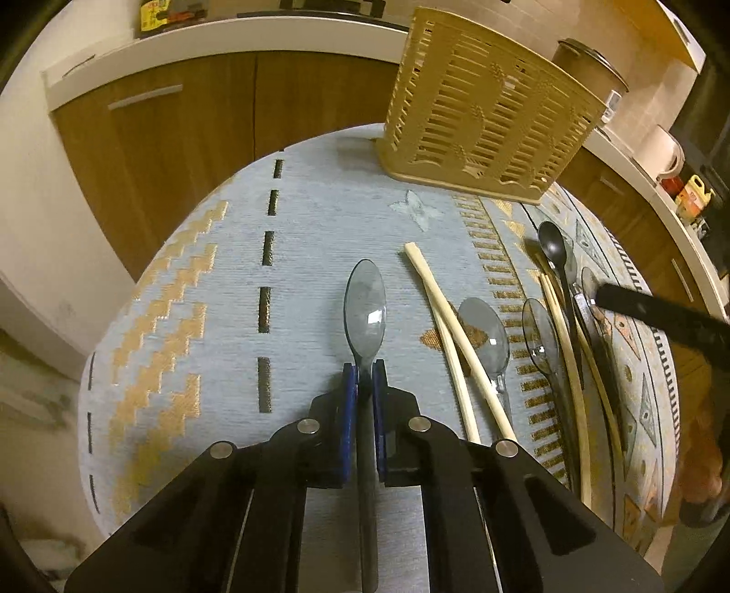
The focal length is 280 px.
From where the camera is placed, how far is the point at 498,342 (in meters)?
0.157

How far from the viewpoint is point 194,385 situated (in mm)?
114

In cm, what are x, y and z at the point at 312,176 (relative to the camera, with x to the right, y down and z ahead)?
(-3.9, -9.6, 19.8)

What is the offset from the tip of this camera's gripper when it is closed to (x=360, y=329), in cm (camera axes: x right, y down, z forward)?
(-0.1, -2.2, 0.2)

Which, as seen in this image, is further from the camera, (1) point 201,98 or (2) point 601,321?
(1) point 201,98

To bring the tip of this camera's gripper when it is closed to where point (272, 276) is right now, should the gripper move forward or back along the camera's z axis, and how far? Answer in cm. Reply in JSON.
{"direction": "forward", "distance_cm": 2.0}

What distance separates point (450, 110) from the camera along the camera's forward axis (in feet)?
0.519

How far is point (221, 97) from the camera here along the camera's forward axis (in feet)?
0.902

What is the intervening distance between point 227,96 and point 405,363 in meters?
0.405

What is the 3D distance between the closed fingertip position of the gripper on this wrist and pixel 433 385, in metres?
0.038

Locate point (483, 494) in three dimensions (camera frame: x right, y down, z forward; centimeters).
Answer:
(3.3, 5.4, 6.0)

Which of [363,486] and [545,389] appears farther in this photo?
[545,389]

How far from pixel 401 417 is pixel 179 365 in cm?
11.0

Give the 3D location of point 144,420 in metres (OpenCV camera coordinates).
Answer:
(-0.109, 0.059, 0.098)

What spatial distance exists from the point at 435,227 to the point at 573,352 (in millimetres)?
143

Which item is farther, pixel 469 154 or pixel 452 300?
pixel 469 154

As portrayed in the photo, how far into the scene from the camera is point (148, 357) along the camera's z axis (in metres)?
0.114

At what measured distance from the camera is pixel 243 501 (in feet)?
0.186

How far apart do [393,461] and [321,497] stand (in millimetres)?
61

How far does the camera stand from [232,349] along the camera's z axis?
0.417 ft

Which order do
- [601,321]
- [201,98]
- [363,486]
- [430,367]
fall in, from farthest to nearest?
[201,98], [601,321], [430,367], [363,486]

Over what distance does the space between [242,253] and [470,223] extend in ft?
0.554

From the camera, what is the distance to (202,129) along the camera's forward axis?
312mm

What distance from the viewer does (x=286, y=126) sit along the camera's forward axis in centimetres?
34.6

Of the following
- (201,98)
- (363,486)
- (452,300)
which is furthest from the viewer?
(201,98)

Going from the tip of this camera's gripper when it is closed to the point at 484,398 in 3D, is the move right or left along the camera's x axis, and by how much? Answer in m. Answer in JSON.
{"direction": "right", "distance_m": 0.066}

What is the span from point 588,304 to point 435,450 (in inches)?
9.09
